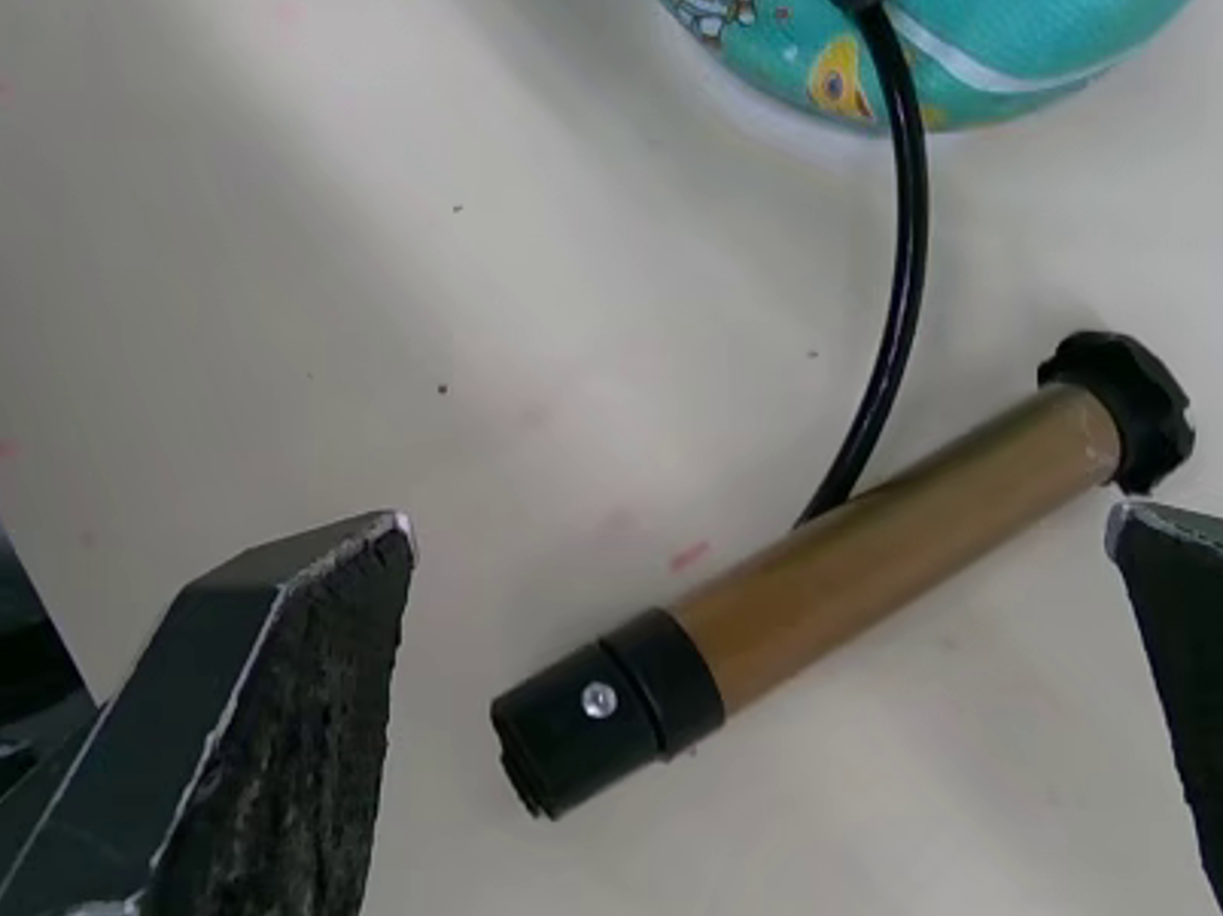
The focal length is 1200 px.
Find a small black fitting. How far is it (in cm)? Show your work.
Location: (1111, 366)
Endpoints: (1076, 336), (1175, 471)
Size in pixels = √((1175 − 1076)² + (471 − 336)²) = 167 px
Physical size ≈ 4.2 cm
Distance from the camera = focal length × physical size ÷ size in pixels = 1200 × 4.2 ÷ 167 = 30.2 cm
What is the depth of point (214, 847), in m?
0.06
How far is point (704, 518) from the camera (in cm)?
29.9
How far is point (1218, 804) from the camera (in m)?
0.09
